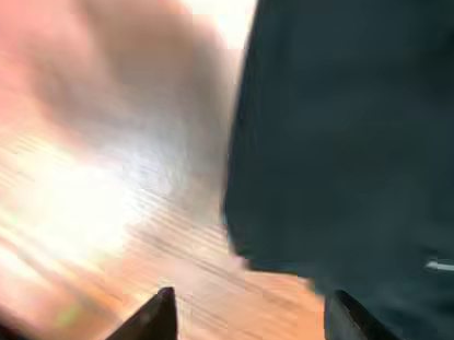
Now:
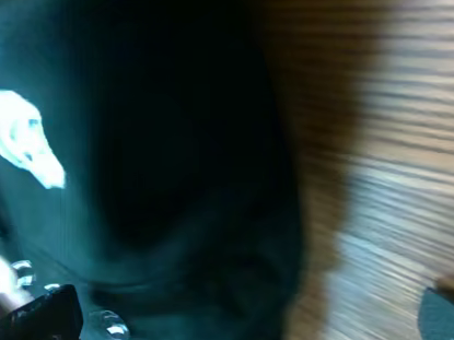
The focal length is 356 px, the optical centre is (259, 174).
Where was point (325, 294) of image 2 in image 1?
out of view
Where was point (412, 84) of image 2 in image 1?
out of view
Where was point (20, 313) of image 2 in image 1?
on the gripper
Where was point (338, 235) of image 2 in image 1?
out of view
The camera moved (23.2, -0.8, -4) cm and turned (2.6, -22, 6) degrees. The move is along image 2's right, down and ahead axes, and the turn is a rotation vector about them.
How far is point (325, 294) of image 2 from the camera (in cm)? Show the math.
Match in image 1: out of view, so can't triangulate
Estimated depth ~ 11.8 cm
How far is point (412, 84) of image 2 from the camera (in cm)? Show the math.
Match in image 1: out of view, so can't triangulate
Estimated depth ~ 8.2 cm
